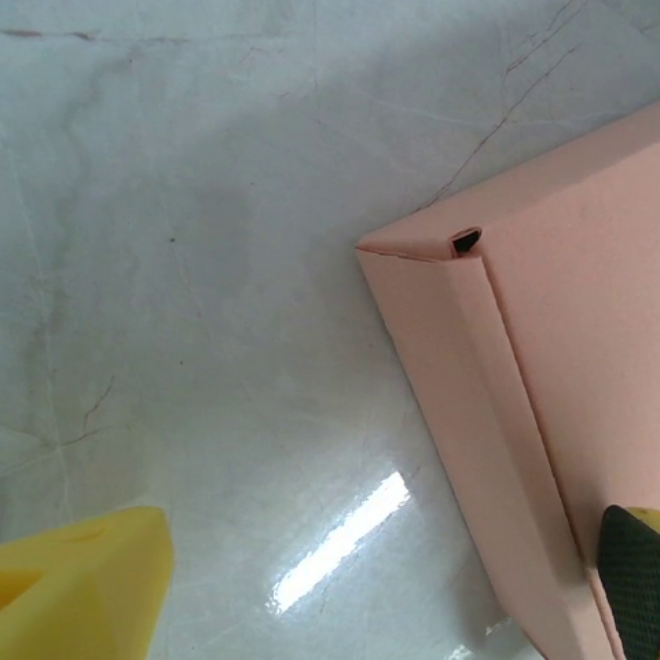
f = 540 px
**Tell me the horizontal and vertical moves to align the end effector with the salmon-orange matte card paper box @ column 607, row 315. I need it in centimeters.**
Right: 3.5 cm, then up: 3.7 cm.

**How much more must the gripper move forward for its fingers to be level with the salmon-orange matte card paper box? I need it in centimeters.**
1.1 cm.

